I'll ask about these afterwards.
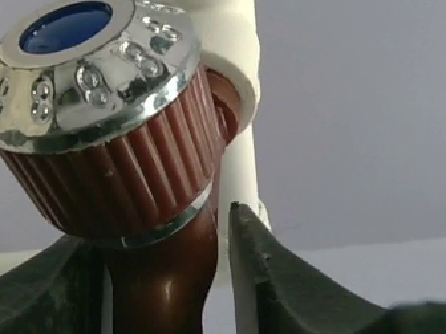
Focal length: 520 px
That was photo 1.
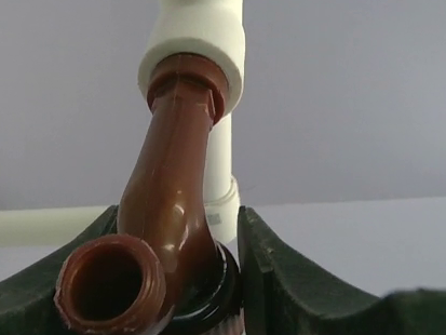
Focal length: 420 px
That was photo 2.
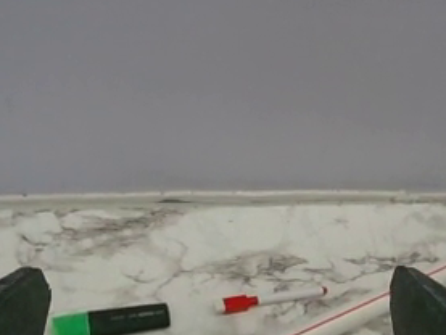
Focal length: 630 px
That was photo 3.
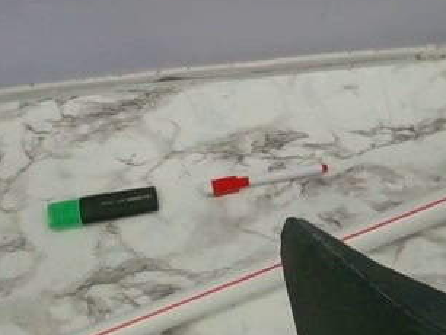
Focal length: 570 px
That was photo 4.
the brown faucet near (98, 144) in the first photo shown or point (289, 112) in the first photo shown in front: brown faucet near (98, 144) in the first photo shown
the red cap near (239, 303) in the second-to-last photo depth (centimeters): 59
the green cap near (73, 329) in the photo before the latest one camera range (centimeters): 56
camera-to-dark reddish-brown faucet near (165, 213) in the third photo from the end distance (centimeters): 10
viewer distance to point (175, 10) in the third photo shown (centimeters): 52
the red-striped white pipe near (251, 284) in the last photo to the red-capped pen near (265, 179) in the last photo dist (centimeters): 10
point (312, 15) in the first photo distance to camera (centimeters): 55
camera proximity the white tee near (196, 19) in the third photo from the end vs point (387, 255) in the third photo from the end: white tee near (196, 19) in the third photo from the end
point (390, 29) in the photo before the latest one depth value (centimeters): 55
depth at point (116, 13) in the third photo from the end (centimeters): 54
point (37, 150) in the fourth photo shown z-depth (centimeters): 57
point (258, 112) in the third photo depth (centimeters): 61
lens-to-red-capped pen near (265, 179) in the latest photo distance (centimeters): 54
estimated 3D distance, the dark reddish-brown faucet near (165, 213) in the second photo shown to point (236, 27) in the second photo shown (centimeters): 8
